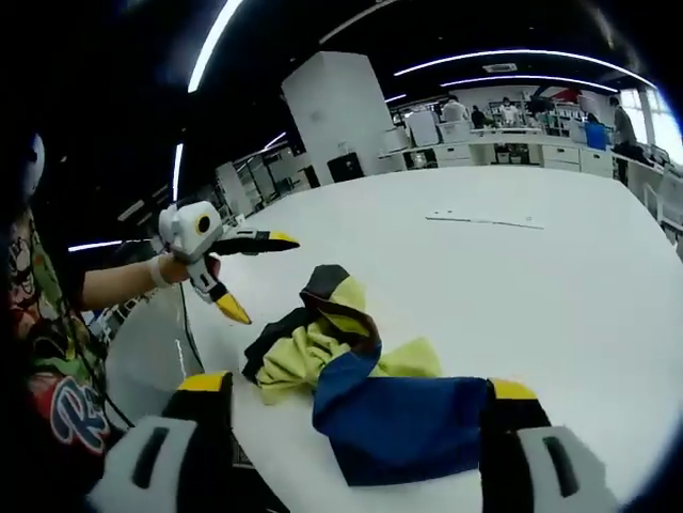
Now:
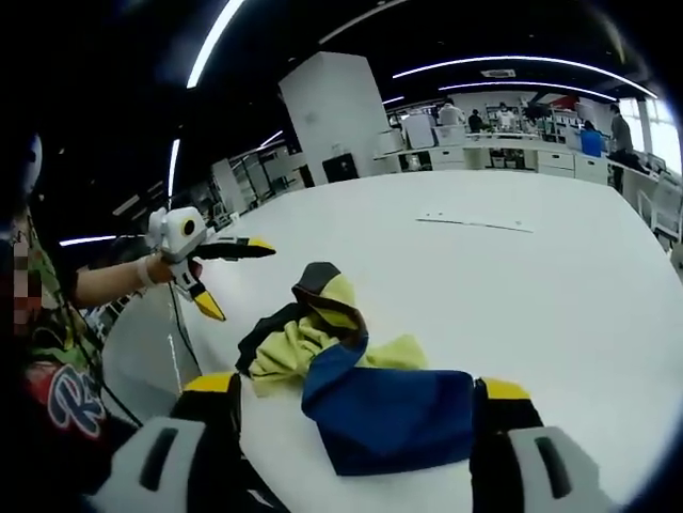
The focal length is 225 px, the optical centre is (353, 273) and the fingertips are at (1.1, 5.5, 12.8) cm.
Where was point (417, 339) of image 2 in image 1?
[431, 341]
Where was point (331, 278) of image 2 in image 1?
[340, 281]
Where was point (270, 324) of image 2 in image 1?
[277, 329]
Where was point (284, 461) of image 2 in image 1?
[293, 471]
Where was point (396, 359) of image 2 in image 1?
[410, 365]
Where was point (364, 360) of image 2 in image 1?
[377, 369]
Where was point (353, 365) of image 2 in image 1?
[366, 375]
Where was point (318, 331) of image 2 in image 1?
[328, 338]
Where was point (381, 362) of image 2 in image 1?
[395, 370]
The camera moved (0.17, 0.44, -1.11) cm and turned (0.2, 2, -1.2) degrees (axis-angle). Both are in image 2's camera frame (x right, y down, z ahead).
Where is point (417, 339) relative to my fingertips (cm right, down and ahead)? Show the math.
Match in image 1: (431, 341)
Lens distortion: small
Corrected for the turn = (431, 341) rotated by (-0.2, -2, 1.2) degrees = (421, 343)
Disparity in x = 421 - 417 = 4 px, too small to triangulate
Estimated depth ~ 24.9 cm
Right of the camera ~ 7.5 cm
Down from the camera ~ 7.8 cm
From the fingertips = (right, down, depth) - fingertips = (7.5, 7.8, 24.9) - (1.1, 5.5, 12.8) = (6.4, 2.3, 12.1) cm
Is that point where the fingertips would close? no
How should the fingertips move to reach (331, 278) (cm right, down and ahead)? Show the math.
Match in image 1: (340, 281)
Lens distortion: small
Corrected for the turn = (340, 281) rotated by (-0.2, -2, 1.2) degrees = (332, 281)
Disparity in y = 281 - 278 = 3 px, too small to triangulate
Estimated depth ~ 29.7 cm
Right of the camera = (x - centre x) * depth / focal length = (331 - 353) * 29.7 / 225 = -2.9 cm
Down from the camera = (y - centre y) * depth / focal length = (278 - 273) * 29.7 / 225 = 0.7 cm
From the fingertips = (right, down, depth) - fingertips = (-2.9, 0.7, 29.7) - (1.1, 5.5, 12.8) = (-4.0, -4.8, 16.9) cm
Is that point where the fingertips would close? no
